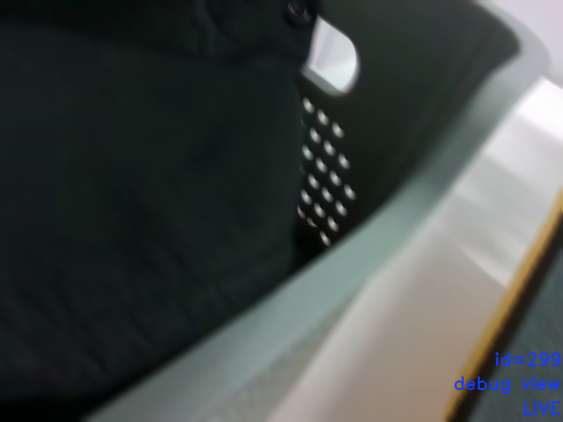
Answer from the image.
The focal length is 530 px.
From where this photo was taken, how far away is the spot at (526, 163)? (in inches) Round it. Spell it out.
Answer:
twenty-three inches
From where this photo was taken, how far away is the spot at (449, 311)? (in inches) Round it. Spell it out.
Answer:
fourteen inches
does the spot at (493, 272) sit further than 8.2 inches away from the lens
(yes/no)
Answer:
yes
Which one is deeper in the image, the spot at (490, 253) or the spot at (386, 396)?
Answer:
the spot at (490, 253)
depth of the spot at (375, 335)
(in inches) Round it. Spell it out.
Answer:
thirteen inches
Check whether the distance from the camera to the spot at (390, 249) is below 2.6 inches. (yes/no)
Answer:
no
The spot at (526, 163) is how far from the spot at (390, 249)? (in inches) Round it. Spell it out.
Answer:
twenty inches
